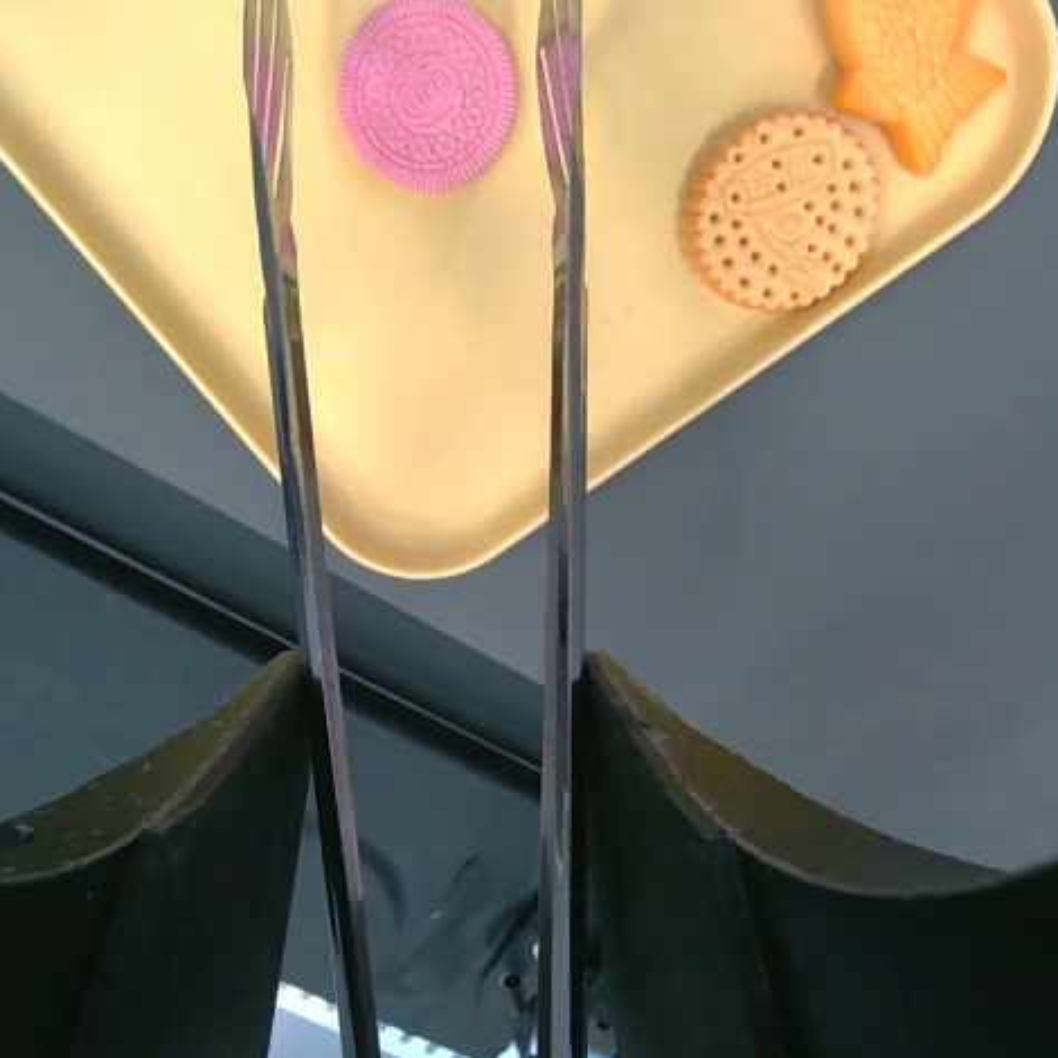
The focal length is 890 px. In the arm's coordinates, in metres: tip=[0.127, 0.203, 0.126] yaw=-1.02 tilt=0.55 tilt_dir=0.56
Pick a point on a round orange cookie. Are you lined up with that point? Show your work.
Round orange cookie: pixel (777, 203)
Where the gripper would land: (451, 489)
Offset right in the image: about 0.081 m
Offset up in the image: about 0.079 m
Image right, in the arm's axes = (cos(yaw), sin(yaw)) = (cos(-1.02), sin(-1.02)) = (0.523, -0.852)
Image up, in the arm's axes = (-sin(yaw), cos(yaw)) = (0.852, 0.523)
Move = offset right * image right + offset up * image up = 0.081 * (0.523, -0.852) + 0.079 * (0.852, 0.523) = (0.110, -0.028) m
New position = tip + move = (0.127, 0.203) + (0.110, -0.028) = (0.237, 0.175) m
Distance to move = sqrt(0.110^2 + (-0.028)^2) = 0.114 m
Lined up (within 0.02 m)? 0.114 >= 0.02, so no
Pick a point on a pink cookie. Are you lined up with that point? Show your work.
Pink cookie: pixel (428, 73)
Where the gripper would land: (451, 489)
Offset right in the image: about -0.006 m
Offset up in the image: about 0.109 m
Image right, in the arm's axes = (cos(yaw), sin(yaw)) = (cos(-1.02), sin(-1.02)) = (0.523, -0.852)
Image up, in the arm's axes = (-sin(yaw), cos(yaw)) = (0.852, 0.523)
Move = offset right * image right + offset up * image up = -0.006 * (0.523, -0.852) + 0.109 * (0.852, 0.523) = (0.090, 0.062) m
New position = tip + move = (0.127, 0.203) + (0.090, 0.062) = (0.217, 0.265) m
Distance to move = sqrt(0.090^2 + 0.062^2) = 0.109 m
Lined up (within 0.02 m)? 0.109 >= 0.02, so no
